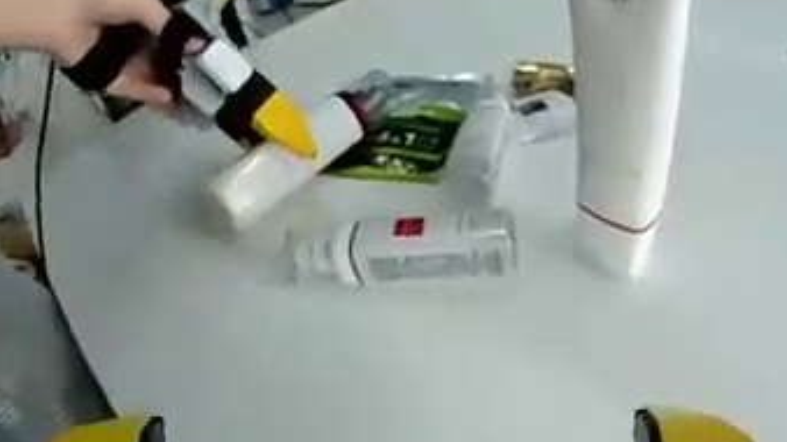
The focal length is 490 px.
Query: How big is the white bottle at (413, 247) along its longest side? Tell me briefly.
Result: Roughly 11.9 cm at its longest.
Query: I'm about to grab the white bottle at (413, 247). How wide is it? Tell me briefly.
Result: 3.2 cm wide.
